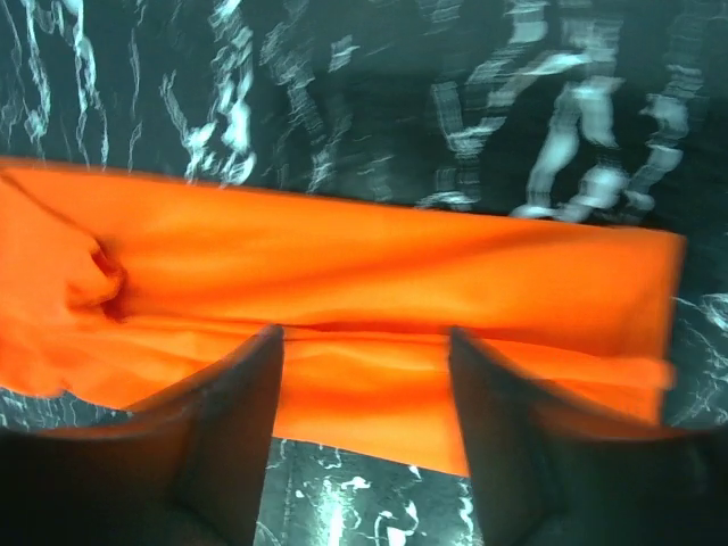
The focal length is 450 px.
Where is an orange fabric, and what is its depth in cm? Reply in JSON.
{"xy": [138, 278], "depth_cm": 34.1}
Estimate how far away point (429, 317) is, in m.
0.26
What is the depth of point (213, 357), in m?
0.31
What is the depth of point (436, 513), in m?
0.30
